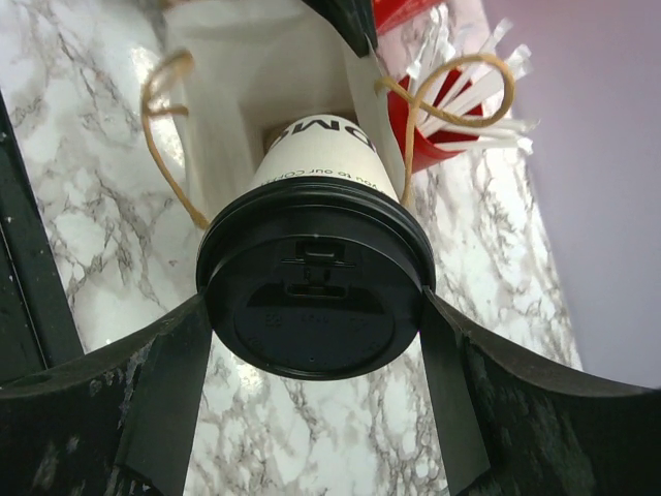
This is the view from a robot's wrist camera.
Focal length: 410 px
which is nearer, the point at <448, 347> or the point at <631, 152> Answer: The point at <448, 347>
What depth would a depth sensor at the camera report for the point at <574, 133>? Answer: 62.9 centimeters
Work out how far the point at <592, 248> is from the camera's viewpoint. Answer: 65.1 centimeters
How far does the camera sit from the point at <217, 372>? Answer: 46.6 centimeters
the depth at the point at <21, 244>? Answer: 40.4 centimeters
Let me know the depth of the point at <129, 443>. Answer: 8.4 centimeters
